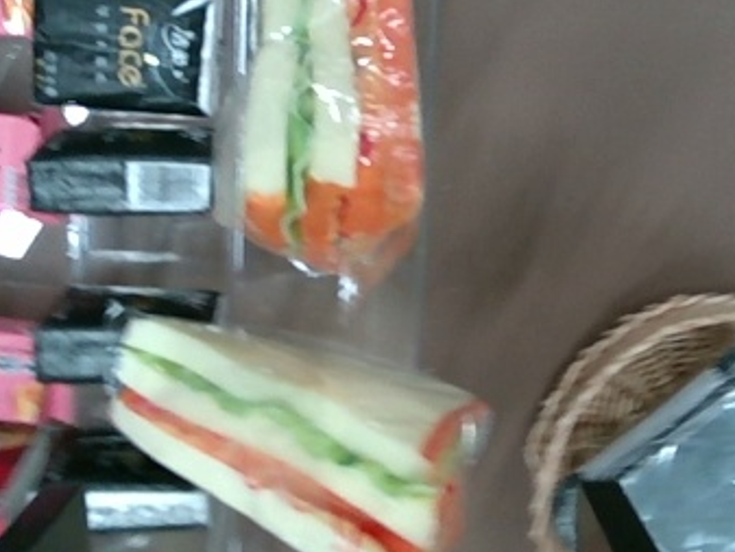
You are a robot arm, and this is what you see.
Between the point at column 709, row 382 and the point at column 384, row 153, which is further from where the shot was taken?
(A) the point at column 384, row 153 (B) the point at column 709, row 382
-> (B)
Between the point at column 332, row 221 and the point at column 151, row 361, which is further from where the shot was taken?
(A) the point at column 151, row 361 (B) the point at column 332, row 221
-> (A)
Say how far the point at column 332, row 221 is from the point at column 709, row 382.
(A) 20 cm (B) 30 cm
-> (B)
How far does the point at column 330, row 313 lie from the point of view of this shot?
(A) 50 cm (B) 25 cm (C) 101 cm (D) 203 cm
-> (A)
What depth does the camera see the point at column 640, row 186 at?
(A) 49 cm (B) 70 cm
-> (A)
